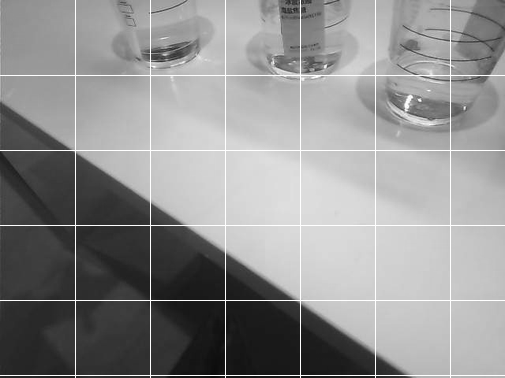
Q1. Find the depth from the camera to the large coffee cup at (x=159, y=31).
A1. 314mm.

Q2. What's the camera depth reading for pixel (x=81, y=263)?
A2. 1100mm.

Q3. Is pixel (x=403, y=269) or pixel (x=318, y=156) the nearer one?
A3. Pixel (x=403, y=269).

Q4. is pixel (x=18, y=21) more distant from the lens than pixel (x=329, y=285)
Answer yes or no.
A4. Yes.

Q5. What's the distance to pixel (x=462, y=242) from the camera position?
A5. 189mm.

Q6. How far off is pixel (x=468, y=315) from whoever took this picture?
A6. 165mm.

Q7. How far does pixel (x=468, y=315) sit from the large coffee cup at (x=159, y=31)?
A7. 306mm.

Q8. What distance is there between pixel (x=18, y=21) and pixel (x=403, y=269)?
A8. 496mm.

